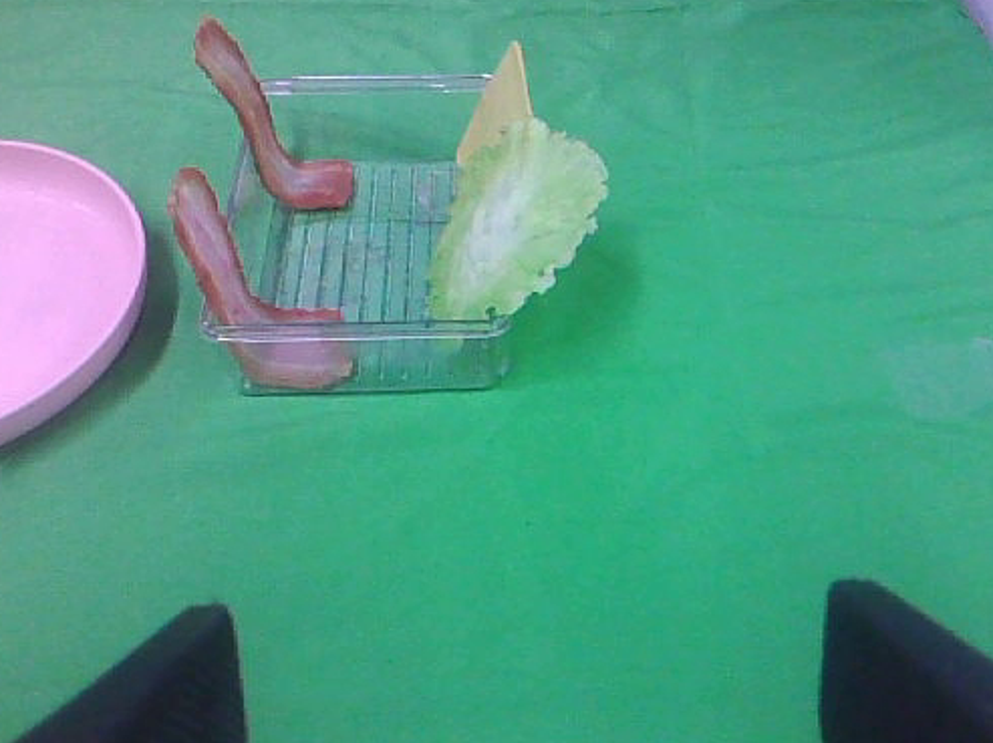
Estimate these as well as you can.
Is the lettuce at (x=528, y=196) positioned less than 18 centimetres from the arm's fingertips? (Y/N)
N.
